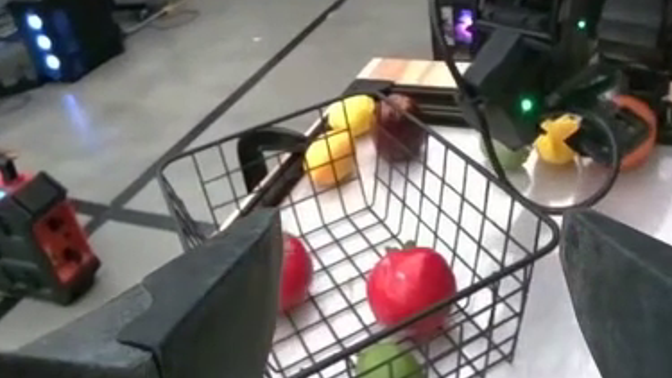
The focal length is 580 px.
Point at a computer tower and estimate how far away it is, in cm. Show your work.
Pixel: (65, 24)
Opposite edges: (28, 48), (111, 10)
Size in the image = √((111 - 28)² + (48 - 10)²) = 91 px
Real size ≈ 51.7 cm
Depth = focal length × real size / size in the image = 580 × 51.7 / 91 = 329.5 cm
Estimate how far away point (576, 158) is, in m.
0.646
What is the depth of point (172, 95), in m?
3.038
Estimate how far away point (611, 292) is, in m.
0.088
